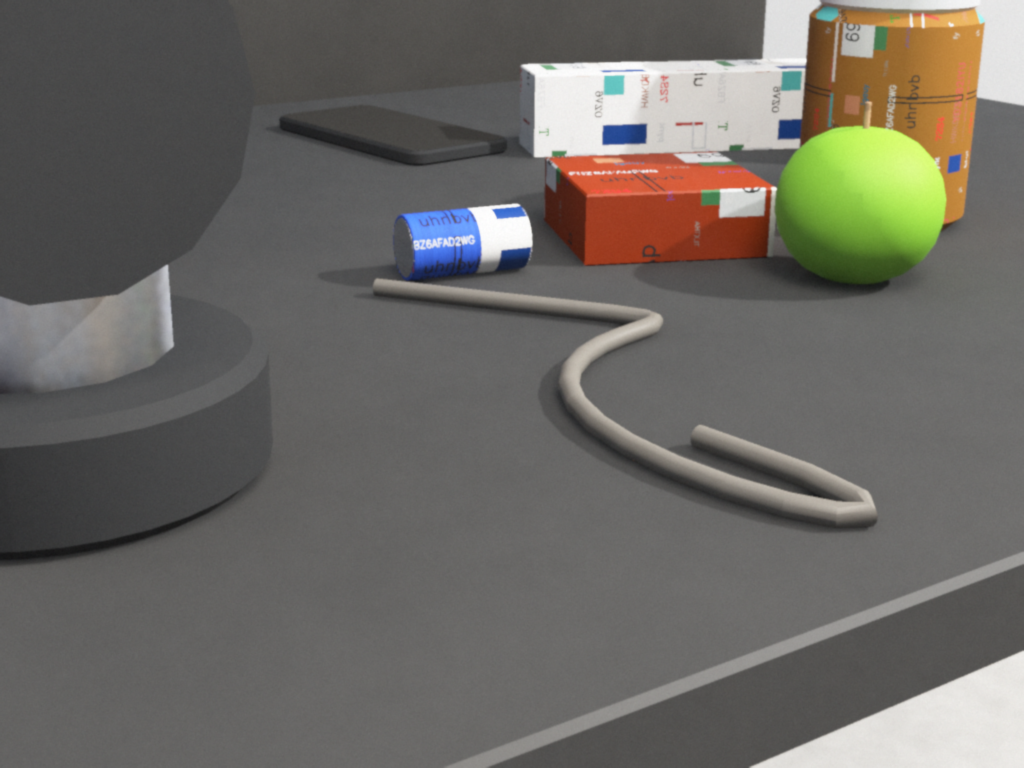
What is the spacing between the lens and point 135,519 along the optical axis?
37.4 centimetres

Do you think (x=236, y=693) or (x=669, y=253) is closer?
(x=236, y=693)

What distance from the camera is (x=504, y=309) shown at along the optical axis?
0.562 m

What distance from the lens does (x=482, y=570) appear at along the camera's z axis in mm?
366

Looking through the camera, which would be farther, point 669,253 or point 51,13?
point 669,253

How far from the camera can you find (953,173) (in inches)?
26.22

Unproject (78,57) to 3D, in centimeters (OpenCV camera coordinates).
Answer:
(-9.8, -7.4, 34.3)

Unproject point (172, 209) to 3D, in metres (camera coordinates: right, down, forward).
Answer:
(-0.082, -0.042, 0.365)

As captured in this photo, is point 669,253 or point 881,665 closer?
point 881,665

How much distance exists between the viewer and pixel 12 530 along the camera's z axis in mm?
362

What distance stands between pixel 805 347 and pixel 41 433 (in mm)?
273

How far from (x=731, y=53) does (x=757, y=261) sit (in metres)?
0.607

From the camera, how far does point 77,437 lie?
14.18 inches

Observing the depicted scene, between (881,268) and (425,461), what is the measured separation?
23.4 centimetres

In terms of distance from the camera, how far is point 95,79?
347mm

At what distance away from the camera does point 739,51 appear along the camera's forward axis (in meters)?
1.202

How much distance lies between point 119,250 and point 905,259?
0.328 meters
